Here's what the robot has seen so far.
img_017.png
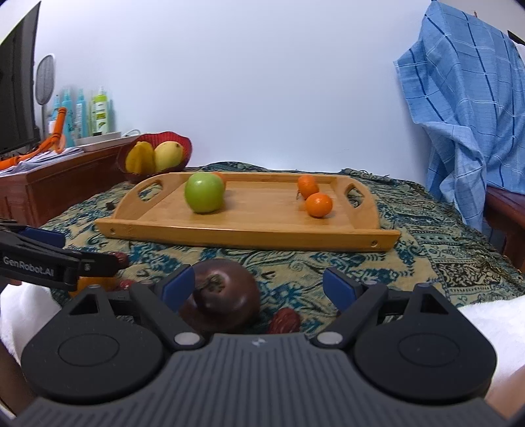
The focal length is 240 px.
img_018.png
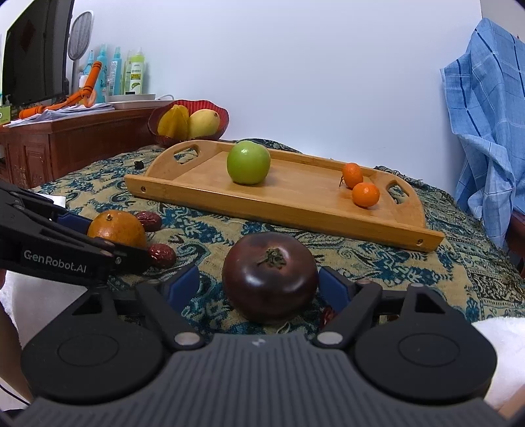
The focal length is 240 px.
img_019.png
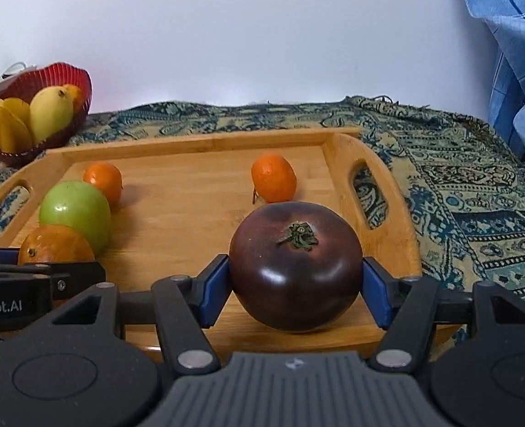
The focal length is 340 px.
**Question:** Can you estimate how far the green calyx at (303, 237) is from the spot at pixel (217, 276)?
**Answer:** 3.7 cm

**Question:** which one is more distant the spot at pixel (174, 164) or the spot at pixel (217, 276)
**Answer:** the spot at pixel (174, 164)

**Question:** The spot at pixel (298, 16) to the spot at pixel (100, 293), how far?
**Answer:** 60.6 cm

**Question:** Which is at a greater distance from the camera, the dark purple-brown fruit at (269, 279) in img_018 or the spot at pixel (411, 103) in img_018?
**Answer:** the spot at pixel (411, 103) in img_018

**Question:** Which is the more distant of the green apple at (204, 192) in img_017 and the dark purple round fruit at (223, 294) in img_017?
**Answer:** the green apple

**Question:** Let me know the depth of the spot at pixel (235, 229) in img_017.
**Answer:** 26.4 cm

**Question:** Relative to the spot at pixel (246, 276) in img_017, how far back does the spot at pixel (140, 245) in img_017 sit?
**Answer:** 10.0 cm

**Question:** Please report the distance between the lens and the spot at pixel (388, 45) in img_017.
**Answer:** 58.7 cm

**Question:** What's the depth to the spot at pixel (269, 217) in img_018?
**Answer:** 25.3 cm

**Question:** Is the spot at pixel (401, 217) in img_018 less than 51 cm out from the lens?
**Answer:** yes

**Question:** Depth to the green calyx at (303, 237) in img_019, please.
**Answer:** 13.2 cm

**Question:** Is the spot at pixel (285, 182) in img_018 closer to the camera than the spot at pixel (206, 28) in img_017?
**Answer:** yes

